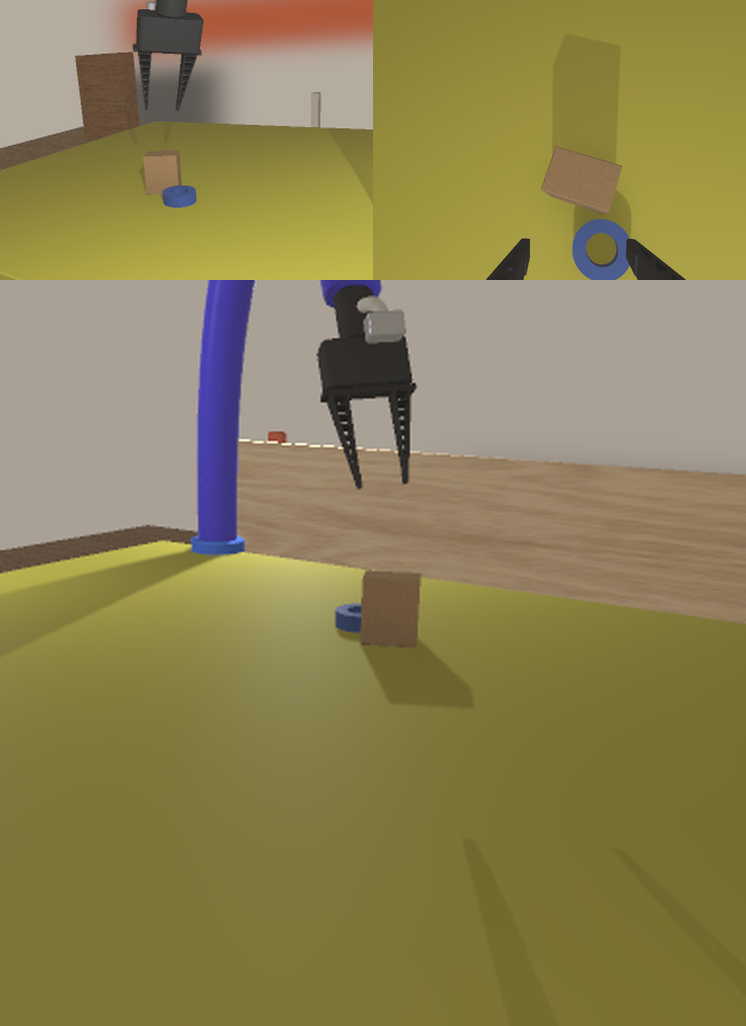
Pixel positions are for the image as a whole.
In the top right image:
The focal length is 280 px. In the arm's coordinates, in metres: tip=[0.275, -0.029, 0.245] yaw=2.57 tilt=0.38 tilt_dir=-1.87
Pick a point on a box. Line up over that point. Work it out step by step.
Box: at (581, 180)
Where the gripper would land: (584, 235)
Gap right in the image: about 0.000 m
Gap up in the image: about 0.048 m
Image right, in the arm's axes = (cos(yaw), sin(yaw)) = (cos(2.57), sin(2.57)) = (-0.841, 0.541)
Image up, in the arm's axes = (-sin(yaw), cos(yaw)) = (-0.541, -0.841)
Move = gap right * image right + gap up * image up = 0.000 * (-0.841, 0.541) + 0.048 * (-0.541, -0.841) = (-0.026, -0.040) m
New position = tip + move = (0.275, -0.029) + (-0.026, -0.040) = (0.249, -0.069) m
Length of the move = sqrt((-0.026)^2 + (-0.040)^2) = 0.048 m
Already lined up (within 0.02 m)? 0.048 >= 0.02, so no
